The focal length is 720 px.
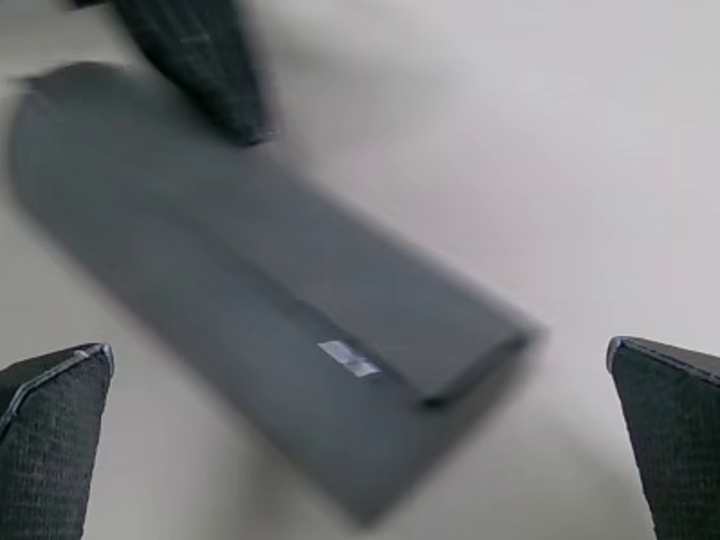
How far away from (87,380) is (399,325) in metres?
0.083

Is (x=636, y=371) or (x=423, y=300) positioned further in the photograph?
(x=423, y=300)

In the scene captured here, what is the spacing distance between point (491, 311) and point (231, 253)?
6.2 cm

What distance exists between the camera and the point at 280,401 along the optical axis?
0.162 meters

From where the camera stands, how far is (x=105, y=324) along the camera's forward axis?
191 mm

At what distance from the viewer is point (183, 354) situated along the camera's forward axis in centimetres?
18.0

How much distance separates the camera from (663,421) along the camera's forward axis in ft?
0.295

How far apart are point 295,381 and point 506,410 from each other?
5.6cm

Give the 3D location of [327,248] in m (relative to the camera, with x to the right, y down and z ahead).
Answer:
(-0.008, -0.005, 0.175)

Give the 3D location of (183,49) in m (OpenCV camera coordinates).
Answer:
(-0.049, -0.061, 0.200)

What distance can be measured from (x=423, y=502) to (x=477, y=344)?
0.126 ft

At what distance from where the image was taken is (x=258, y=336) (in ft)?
0.540

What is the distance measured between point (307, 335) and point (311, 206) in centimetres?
4.0

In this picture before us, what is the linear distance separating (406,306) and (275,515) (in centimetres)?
5.5

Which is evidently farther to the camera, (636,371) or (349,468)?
(349,468)

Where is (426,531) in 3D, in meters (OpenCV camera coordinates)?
(0.015, 0.058, 0.155)

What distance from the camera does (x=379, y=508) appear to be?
159mm

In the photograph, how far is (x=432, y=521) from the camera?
0.157m

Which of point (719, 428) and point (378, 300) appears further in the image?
point (378, 300)

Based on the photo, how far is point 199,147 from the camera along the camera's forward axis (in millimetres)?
198

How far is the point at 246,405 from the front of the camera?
170mm
